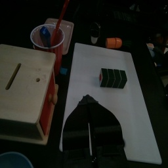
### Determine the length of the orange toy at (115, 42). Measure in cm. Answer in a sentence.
It's 7.9 cm long.

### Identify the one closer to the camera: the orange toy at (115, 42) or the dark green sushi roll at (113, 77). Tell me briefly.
The dark green sushi roll.

